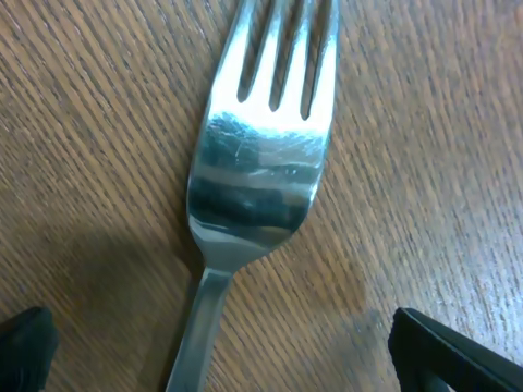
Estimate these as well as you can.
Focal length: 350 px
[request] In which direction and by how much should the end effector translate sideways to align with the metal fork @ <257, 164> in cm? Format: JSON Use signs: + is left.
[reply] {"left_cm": -0.9}
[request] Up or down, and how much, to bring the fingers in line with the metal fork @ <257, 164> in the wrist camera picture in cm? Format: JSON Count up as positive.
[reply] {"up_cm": 4.6}
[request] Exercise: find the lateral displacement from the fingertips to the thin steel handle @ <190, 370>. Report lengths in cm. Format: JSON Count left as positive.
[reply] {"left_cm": 0.8}
